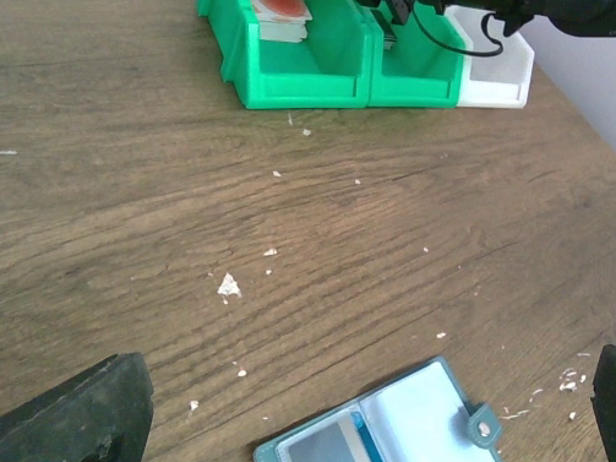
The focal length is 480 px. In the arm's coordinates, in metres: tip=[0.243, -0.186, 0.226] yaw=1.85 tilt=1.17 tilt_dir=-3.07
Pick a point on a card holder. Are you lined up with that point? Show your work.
Card holder: pixel (409, 436)
Going straight down, the gripper lands: below the picture
Error right in the picture ≈ 0.123 m
Error up in the picture ≈ 0.048 m
Picture right, in the arm's axes = (cos(yaw), sin(yaw)) = (cos(1.85), sin(1.85)) = (-0.276, 0.961)
Picture up, in the arm's axes = (-sin(yaw), cos(yaw)) = (-0.961, -0.276)
Move = error right × picture right + error up × picture up = 0.123 × (-0.276, 0.961) + 0.048 × (-0.961, -0.276) = (-0.080, 0.105) m
Goal = tip + move = (0.243, -0.186) + (-0.080, 0.105) = (0.163, -0.081) m
Distance to move = √((-0.080)² + 0.105²) = 0.132 m
Lined up (within 0.02 m)? 0.132 ≥ 0.02, so no
